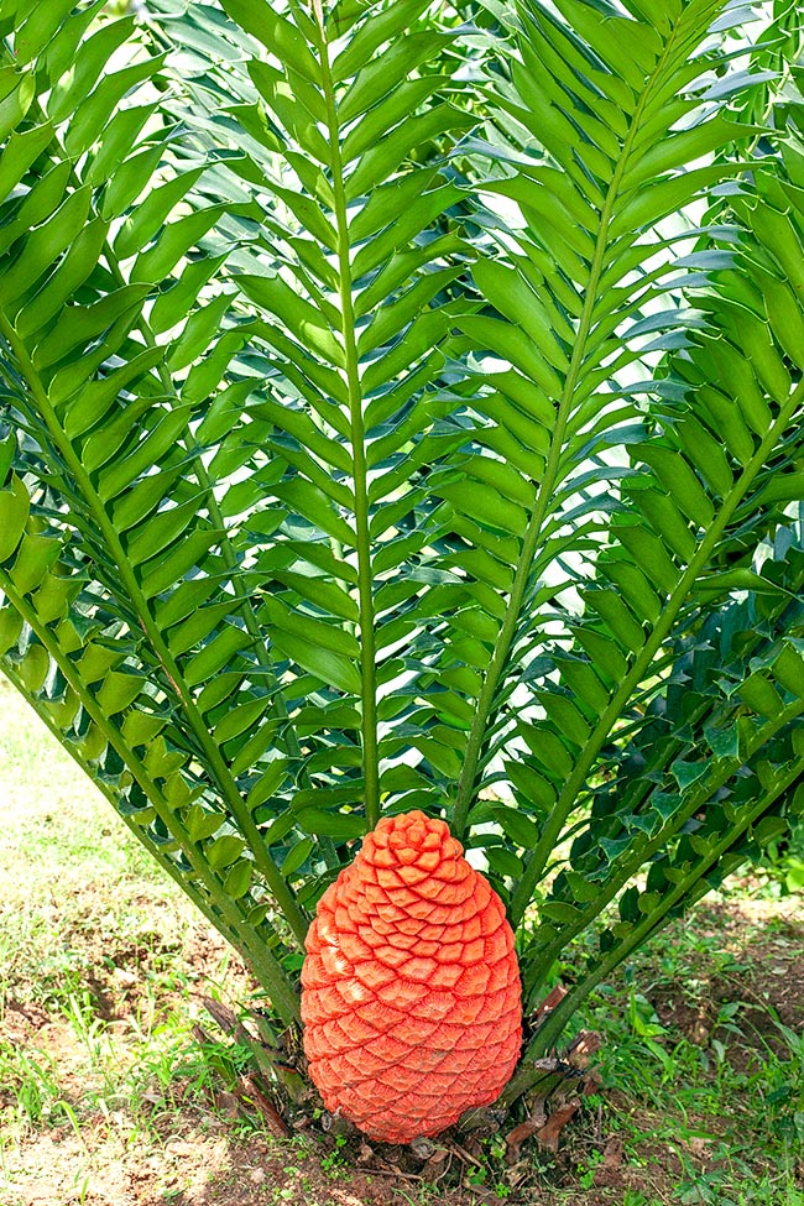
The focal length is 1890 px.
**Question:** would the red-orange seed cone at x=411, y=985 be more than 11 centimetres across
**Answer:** Yes.

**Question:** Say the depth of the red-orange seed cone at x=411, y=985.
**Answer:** 210.4 centimetres.

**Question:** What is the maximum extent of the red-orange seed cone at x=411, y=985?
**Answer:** 37.0 centimetres.

